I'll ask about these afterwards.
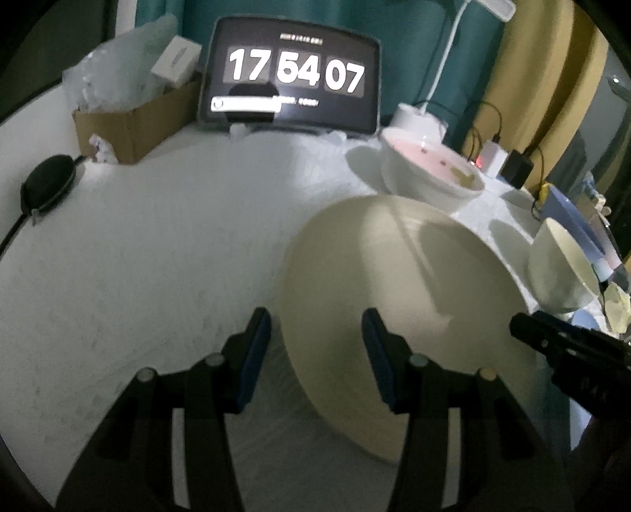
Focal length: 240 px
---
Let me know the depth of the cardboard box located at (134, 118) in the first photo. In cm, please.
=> 15.9
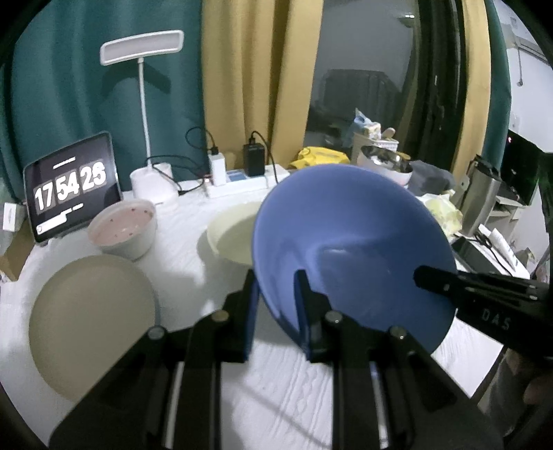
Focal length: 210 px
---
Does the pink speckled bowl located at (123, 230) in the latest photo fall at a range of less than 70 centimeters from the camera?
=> yes
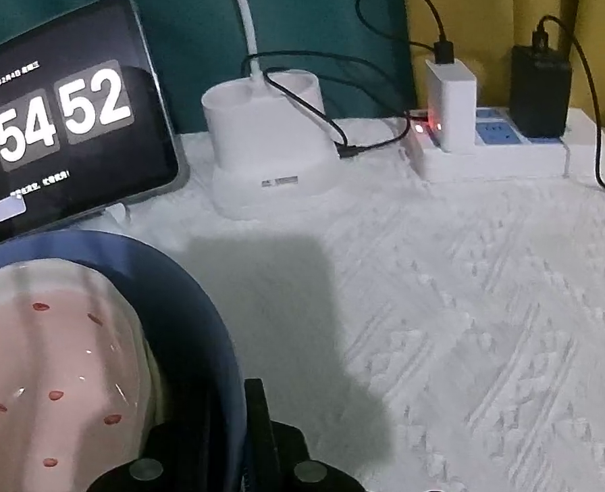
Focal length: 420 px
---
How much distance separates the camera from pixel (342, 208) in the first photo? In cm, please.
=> 16.5
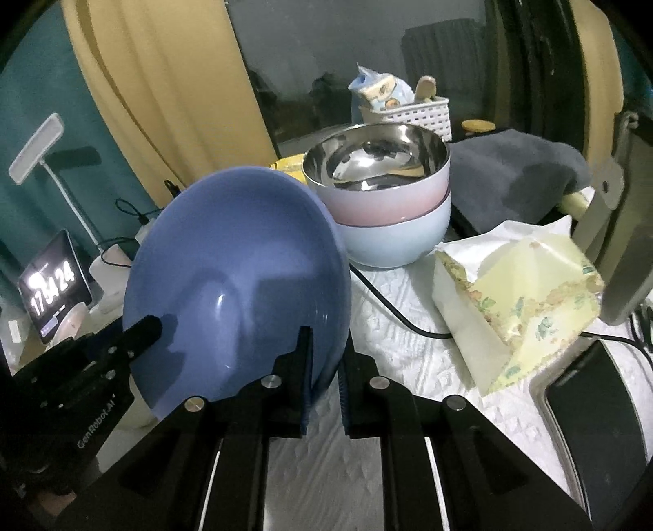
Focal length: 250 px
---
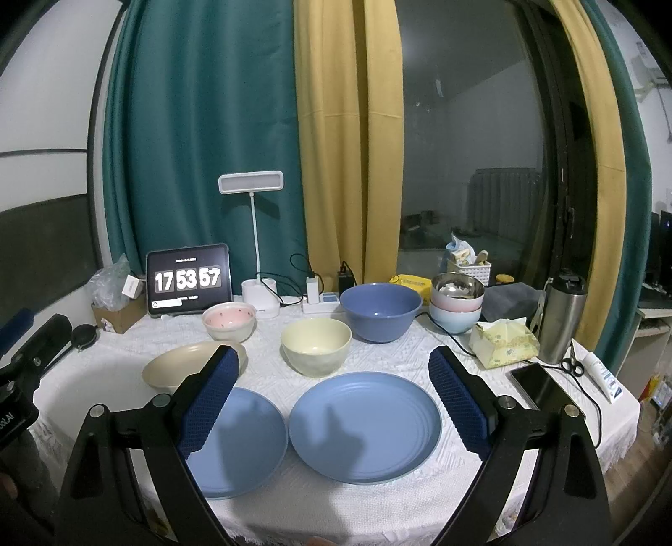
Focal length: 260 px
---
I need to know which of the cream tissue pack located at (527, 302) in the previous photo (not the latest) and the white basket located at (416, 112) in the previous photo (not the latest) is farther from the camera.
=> white basket
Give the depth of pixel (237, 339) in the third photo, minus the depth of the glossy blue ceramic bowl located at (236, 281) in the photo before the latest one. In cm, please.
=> 3.7
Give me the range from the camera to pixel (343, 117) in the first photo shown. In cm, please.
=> 29.1
